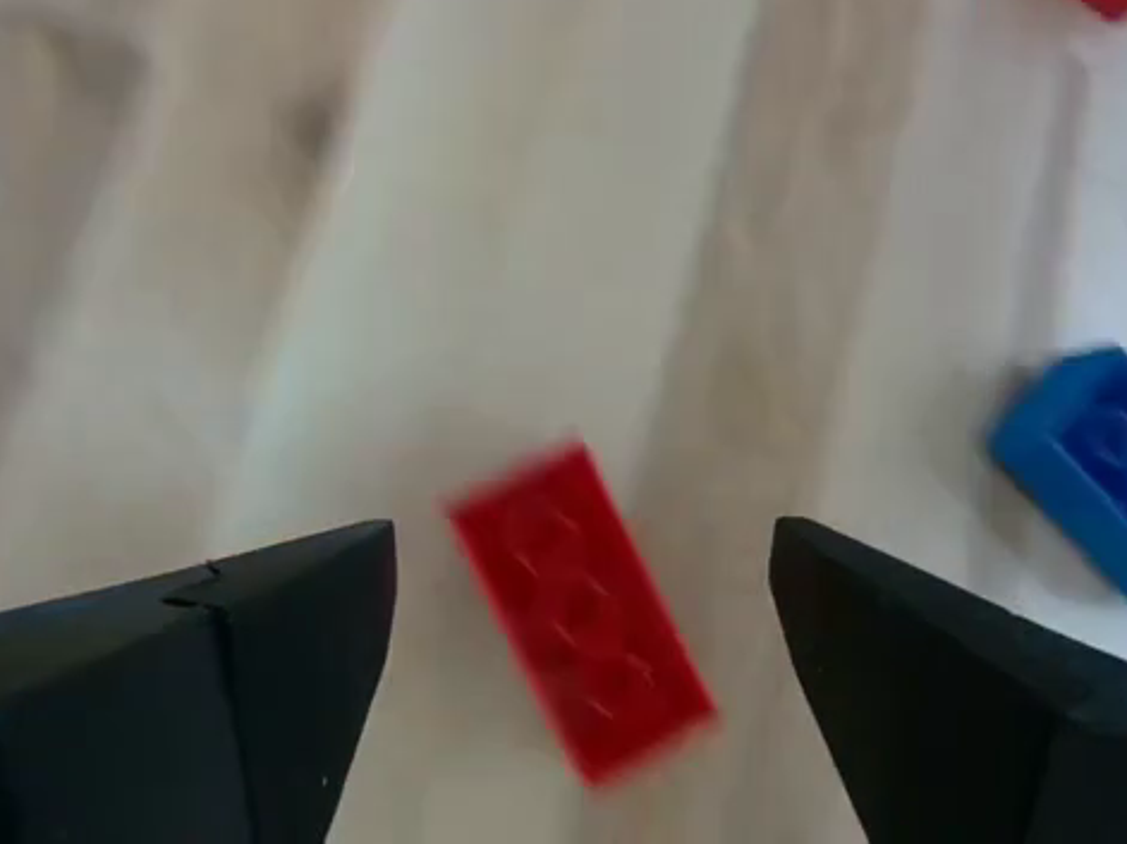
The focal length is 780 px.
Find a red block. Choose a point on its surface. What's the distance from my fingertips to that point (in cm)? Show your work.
Where the fingertips would meet: pixel (587, 556), depth ≈ 11.0 cm
Red block: pixel (580, 610), depth ≈ 15.5 cm
Forward = object depth − fingertip depth = 15.5 − 11.0 = 4.5 cm
Right of the fingertips ≈ 0.3 cm
Down from the fingertips ≈ 1.9 cm
Total distance = √(forward² + right² + down²) = √(4.5² + 0.3² + 1.9²) = 4.9 cm
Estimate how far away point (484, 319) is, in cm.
17.8
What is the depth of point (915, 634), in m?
0.074
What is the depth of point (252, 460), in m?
0.167
